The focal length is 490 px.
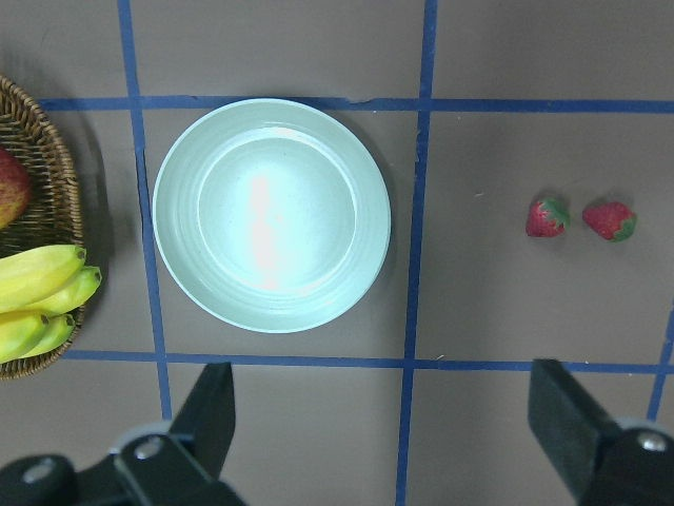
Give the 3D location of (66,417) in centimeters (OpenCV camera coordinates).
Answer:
(-28.3, 17.0, 50.0)

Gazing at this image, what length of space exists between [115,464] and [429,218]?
0.358 metres

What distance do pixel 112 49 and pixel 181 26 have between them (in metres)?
0.060

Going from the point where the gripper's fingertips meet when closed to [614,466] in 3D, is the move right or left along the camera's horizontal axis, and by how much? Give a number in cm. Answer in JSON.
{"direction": "right", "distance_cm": 3.8}

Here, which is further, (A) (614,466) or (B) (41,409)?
(B) (41,409)

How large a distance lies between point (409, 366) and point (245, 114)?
0.885ft

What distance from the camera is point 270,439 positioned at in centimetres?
49.8

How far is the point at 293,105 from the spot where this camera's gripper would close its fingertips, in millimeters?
272

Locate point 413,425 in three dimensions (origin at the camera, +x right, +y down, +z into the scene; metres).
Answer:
(0.067, 0.172, 0.488)

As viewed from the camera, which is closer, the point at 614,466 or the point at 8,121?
the point at 614,466

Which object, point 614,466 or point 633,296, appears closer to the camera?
point 614,466

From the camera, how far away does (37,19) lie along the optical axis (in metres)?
0.390

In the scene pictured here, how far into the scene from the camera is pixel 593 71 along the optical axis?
387 mm

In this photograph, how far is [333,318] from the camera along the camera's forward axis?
16.86 inches

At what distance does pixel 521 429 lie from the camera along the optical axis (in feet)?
1.592

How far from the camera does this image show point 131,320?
1.524 ft

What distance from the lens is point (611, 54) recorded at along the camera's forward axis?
38.4 centimetres

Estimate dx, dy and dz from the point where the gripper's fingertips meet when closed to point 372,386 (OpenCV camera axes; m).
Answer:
(0.014, 0.092, 0.317)

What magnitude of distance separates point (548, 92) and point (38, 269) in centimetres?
40.7

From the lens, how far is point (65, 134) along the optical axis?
1.364 feet

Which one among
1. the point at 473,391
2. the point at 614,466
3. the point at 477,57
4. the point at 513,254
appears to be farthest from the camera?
the point at 473,391

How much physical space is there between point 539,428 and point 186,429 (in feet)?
0.307

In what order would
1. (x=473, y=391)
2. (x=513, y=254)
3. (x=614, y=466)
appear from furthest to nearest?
(x=473, y=391), (x=513, y=254), (x=614, y=466)

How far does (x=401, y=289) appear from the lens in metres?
0.446

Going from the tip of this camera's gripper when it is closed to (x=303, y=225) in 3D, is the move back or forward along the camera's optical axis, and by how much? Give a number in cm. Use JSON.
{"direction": "forward", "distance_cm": 26.6}

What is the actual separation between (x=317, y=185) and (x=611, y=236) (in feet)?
0.799

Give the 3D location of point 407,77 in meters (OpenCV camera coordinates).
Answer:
(0.049, -0.139, 0.393)
